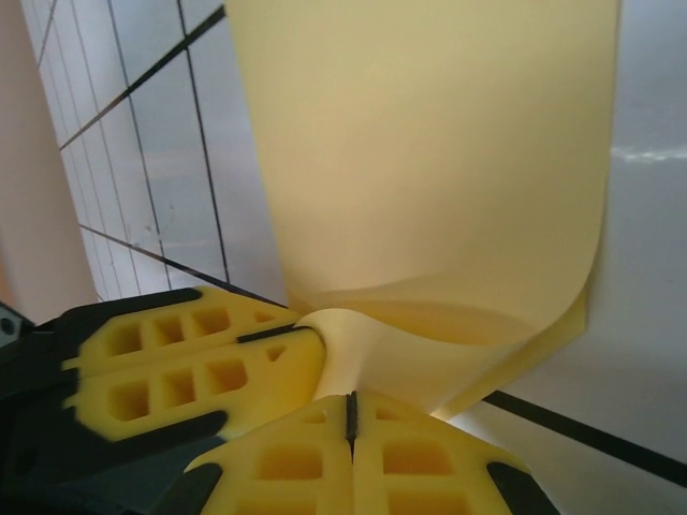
The paper at <429, 161> sits 3 inches from the camera.
In camera coordinates, the surface at <537, 298> has a depth of 3 inches.
The surface at <589, 297> is at a depth of 3 inches.
The range offset of the surface at <88, 367> beyond the surface at <590, 226> is 2 inches.
Going straight from the surface at <88, 367> to the surface at <537, 298> covers 4 inches.
Measured from the camera, the surface at <32, 258> is 23 inches away.
When the surface at <483, 343> and the surface at <374, 369> are compared by camera distance, the farther is the surface at <374, 369>.
